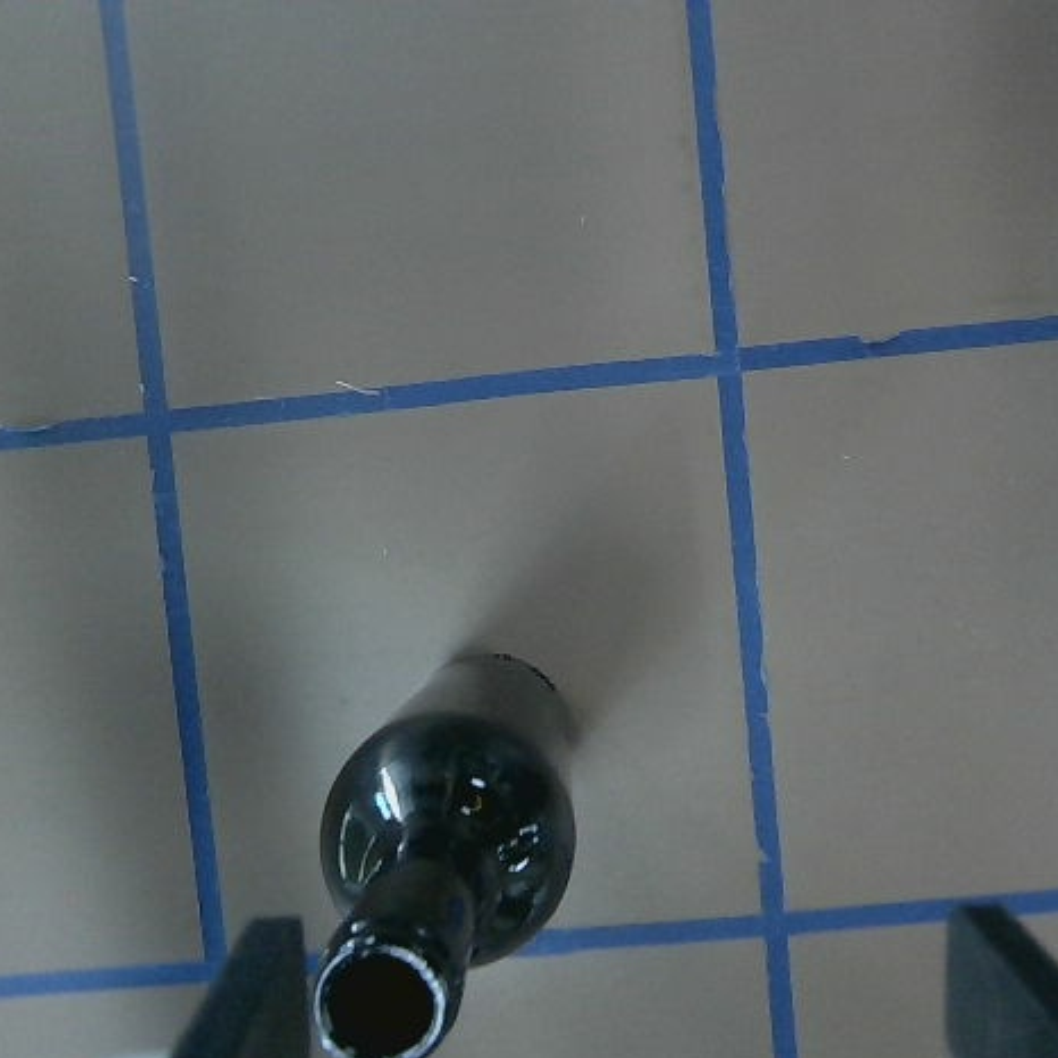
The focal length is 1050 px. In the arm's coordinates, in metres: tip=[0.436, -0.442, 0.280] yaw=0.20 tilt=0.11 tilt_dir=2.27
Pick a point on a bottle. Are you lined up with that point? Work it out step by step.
Bottle: at (448, 834)
Going straight down, the gripper lands at: (607, 682)
Offset right in the picture ≈ -0.042 m
Offset up in the picture ≈ -0.015 m
Picture right, in the arm's axes = (cos(yaw), sin(yaw)) = (cos(0.20), sin(0.20)) = (0.980, 0.199)
Picture up, in the arm's axes = (-sin(yaw), cos(yaw)) = (-0.199, 0.980)
Move = offset right × picture right + offset up × picture up = -0.042 × (0.980, 0.199) + (-0.015) × (-0.199, 0.980) = (-0.038, -0.023) m
New position = tip + move = (0.436, -0.442) + (-0.038, -0.023) = (0.398, -0.465) m
Distance to move = √((-0.038)² + (-0.023)²) = 0.044 m
Lined up (within 0.02 m)? 0.044 ≥ 0.02, so no
